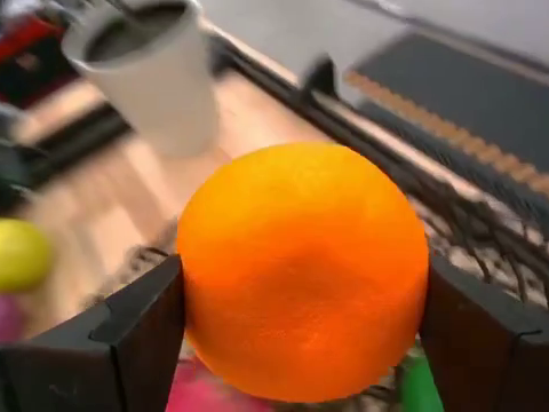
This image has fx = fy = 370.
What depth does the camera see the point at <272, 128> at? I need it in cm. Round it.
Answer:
45 cm
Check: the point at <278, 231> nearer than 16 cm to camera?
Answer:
yes
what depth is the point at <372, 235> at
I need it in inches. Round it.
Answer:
3 in
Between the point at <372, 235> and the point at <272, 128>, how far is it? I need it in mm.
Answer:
380 mm
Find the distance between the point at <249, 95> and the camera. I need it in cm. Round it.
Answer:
50 cm
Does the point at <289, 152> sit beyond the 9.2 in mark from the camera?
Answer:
no
